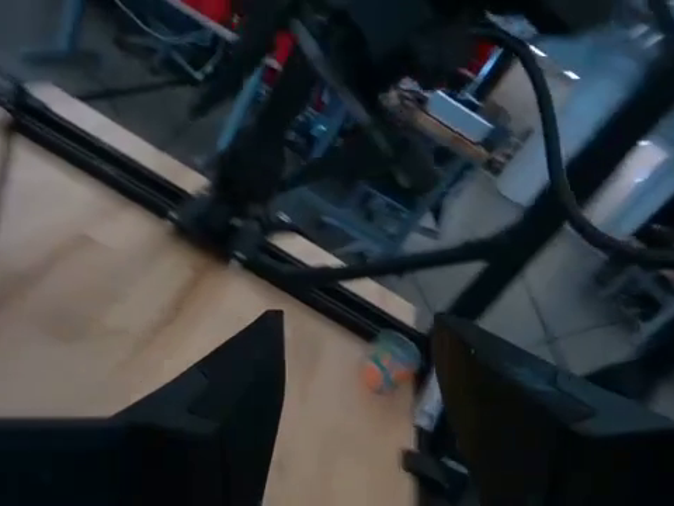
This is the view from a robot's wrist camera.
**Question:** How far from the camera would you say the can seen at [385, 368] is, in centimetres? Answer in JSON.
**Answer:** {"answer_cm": 59.9}

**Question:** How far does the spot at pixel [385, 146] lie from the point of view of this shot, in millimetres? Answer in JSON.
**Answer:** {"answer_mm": 266}

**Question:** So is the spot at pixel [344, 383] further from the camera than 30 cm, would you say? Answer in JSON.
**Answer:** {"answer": true}

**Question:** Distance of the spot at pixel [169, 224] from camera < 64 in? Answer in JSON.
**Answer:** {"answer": true}

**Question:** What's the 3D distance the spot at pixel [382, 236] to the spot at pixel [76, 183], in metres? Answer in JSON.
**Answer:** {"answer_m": 1.978}

